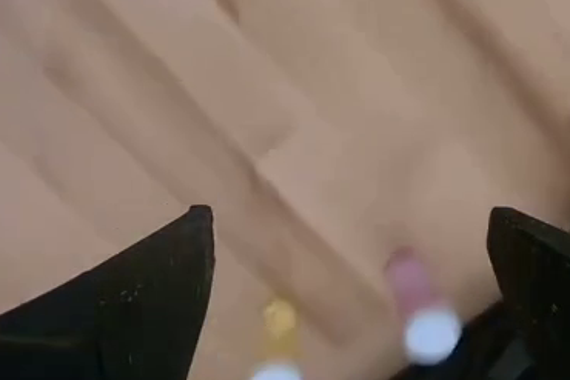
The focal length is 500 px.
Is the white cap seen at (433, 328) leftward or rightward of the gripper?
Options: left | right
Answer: right
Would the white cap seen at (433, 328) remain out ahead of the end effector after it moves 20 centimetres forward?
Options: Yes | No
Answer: No
